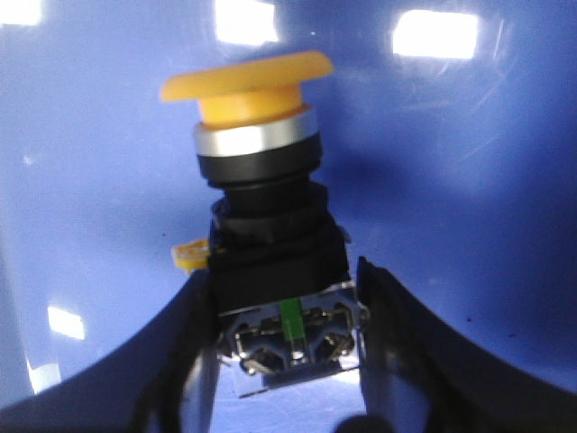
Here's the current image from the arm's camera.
The point at [215, 273] is at a depth of 103 millimetres.
The segment joining the point at [224, 203] and the point at [25, 185] has a length of 80 millimetres.
The distance between the lens and the point at [62, 125] is 138 millimetres.
By my estimate, the point at [411, 365] is 69 millimetres from the camera.
The distance from the camera to the point at [224, 203] is 111 millimetres.
The camera's distance to the point at [4, 83] comes out to 136 millimetres.
